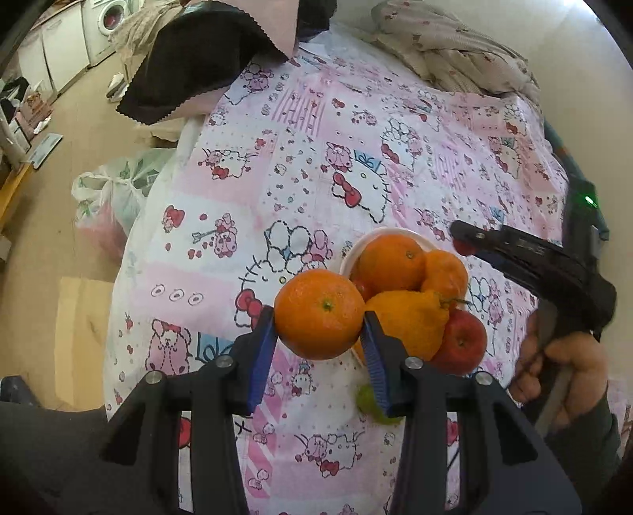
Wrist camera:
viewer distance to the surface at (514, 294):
35 centimetres.
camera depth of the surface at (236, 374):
7 centimetres.
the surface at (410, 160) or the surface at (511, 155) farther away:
The surface at (511, 155).
